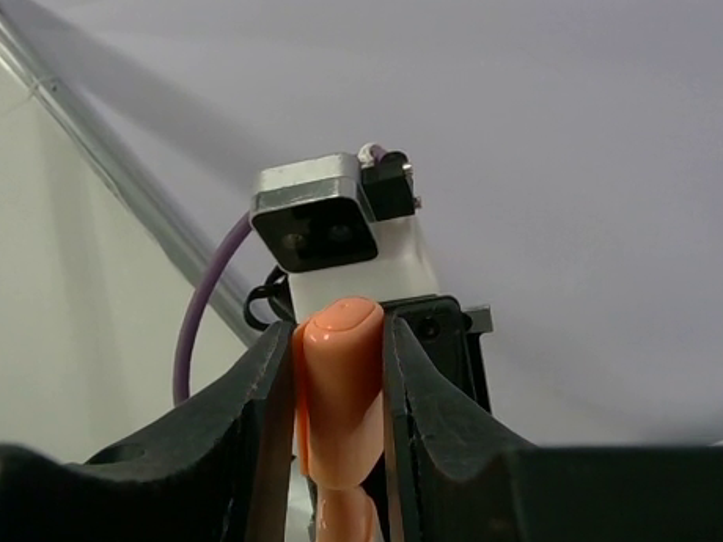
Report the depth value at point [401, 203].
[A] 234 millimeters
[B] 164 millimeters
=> [A]
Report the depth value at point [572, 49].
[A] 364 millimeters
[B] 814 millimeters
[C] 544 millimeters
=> [C]
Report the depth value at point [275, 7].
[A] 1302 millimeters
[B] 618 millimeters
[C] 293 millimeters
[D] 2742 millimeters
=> [B]
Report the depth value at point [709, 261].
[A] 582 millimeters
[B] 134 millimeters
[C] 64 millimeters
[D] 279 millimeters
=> [A]
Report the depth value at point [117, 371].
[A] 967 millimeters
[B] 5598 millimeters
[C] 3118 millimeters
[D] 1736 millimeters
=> [A]
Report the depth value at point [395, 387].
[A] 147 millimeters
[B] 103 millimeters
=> [B]
